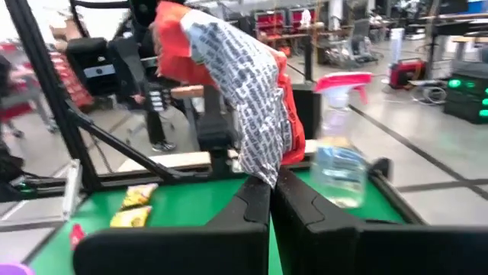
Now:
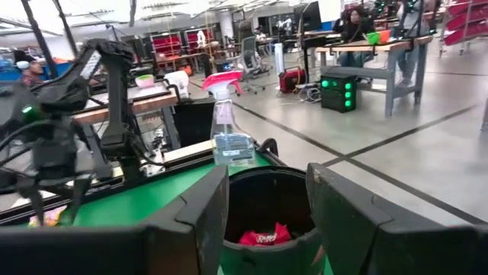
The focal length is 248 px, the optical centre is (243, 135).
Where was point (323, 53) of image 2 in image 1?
[462, 43]
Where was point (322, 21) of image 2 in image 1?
[469, 0]
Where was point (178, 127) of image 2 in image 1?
hidden
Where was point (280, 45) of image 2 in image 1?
[400, 30]
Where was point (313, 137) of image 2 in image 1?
[424, 147]
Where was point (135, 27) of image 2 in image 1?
[243, 5]
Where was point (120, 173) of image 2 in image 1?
[208, 161]
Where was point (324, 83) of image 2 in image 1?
[454, 83]
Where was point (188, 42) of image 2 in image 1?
[292, 22]
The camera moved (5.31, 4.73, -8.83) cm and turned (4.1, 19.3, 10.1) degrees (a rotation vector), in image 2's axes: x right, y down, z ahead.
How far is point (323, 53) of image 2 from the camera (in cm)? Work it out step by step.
Same point in image 1: (462, 43)
Lens distortion: small
Without the rotation = (462, 43) rotated by (-4.1, -19.3, -10.1) degrees = (328, 54)
Shift in x = 328 − 323 = 5 px, too small to triangulate
Depth ≈ 373.9 cm
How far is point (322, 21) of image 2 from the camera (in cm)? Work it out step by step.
Same point in image 1: (469, 0)
Lens distortion: small
Without the rotation = (469, 0) rotated by (-4.1, -19.3, -10.1) degrees = (326, 21)
Shift in x = 326 − 322 = 4 px, too small to triangulate
Depth ≈ 379.4 cm
